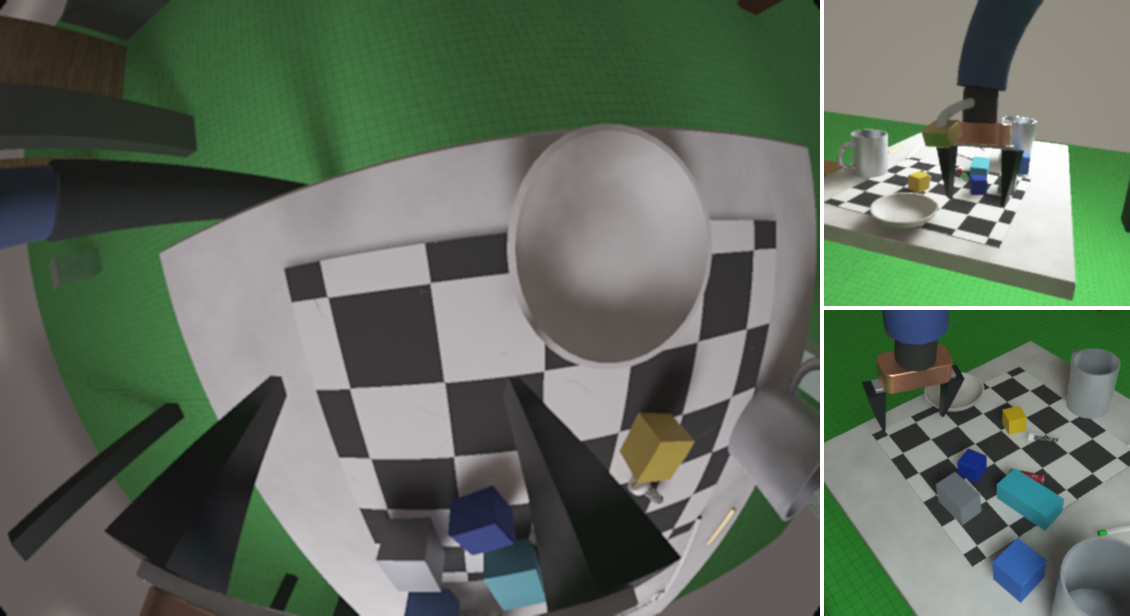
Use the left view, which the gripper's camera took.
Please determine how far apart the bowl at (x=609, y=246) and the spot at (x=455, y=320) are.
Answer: roughly 82 mm
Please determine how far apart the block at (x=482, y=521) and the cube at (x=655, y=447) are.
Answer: roughly 107 mm
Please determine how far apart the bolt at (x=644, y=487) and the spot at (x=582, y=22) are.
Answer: roughly 1427 mm
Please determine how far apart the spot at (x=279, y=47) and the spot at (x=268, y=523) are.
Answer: roughly 2768 mm
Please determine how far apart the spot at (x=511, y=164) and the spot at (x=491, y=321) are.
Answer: roughly 74 mm
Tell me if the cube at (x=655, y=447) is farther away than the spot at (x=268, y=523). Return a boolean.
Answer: false
